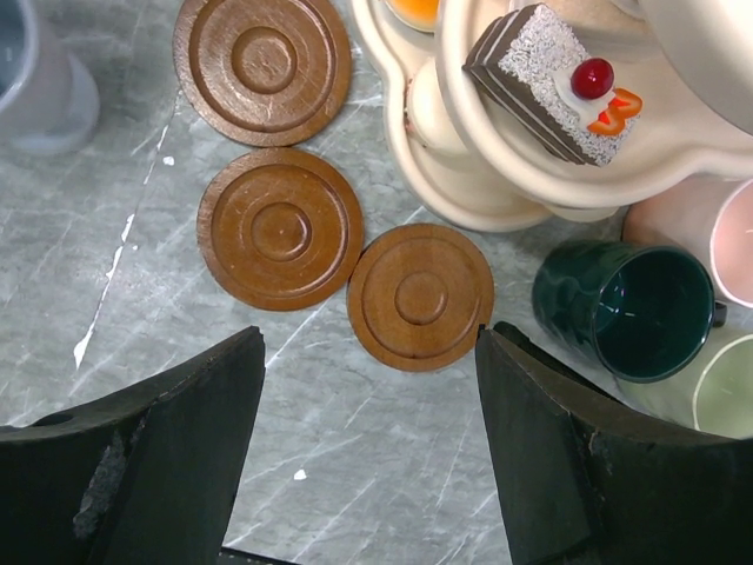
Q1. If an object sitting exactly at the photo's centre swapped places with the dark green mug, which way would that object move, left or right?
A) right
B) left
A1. A)

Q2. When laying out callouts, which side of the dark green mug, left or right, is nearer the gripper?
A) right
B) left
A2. B)

